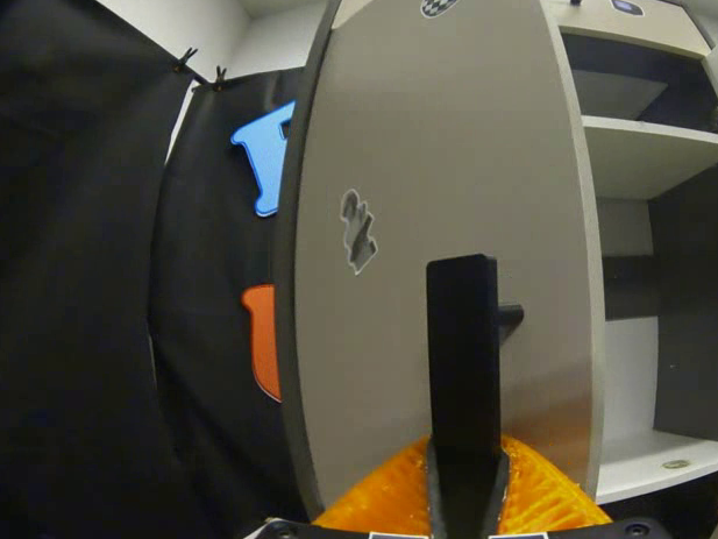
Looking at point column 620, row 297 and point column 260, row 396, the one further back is point column 260, row 396.
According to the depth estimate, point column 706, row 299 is 317 mm from the camera.
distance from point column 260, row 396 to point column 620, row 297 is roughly 680 mm
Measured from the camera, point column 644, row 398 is 424 mm away.
